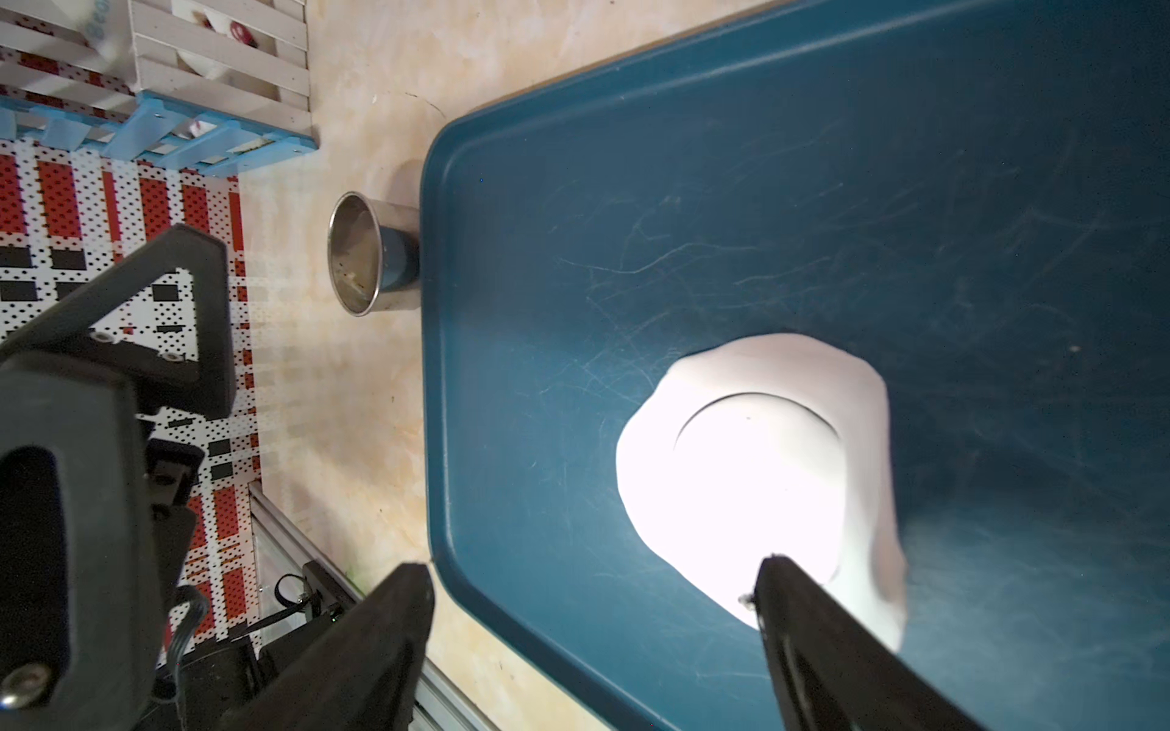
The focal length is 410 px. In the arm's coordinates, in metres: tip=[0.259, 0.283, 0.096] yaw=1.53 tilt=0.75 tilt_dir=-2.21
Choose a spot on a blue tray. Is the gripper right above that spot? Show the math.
Blue tray: pixel (887, 176)
Going straight down, the gripper lands at: (709, 494)
Offset right in the image ≈ 0.049 m
Offset up in the image ≈ 0.099 m
Image right, in the arm's axes = (cos(yaw), sin(yaw)) = (cos(1.53), sin(1.53)) = (0.041, 0.999)
Image up, in the arm's axes = (-sin(yaw), cos(yaw)) = (-0.999, 0.041)
Move = offset right × image right + offset up × image up = 0.049 × (0.041, 0.999) + 0.099 × (-0.999, 0.041) = (-0.097, 0.053) m
Goal = tip + move = (0.259, 0.283) + (-0.097, 0.053) = (0.162, 0.336) m
Length of the move = √((-0.097)² + 0.053²) = 0.111 m
Lined up (within 0.02 m)? 0.111 ≥ 0.02, so no
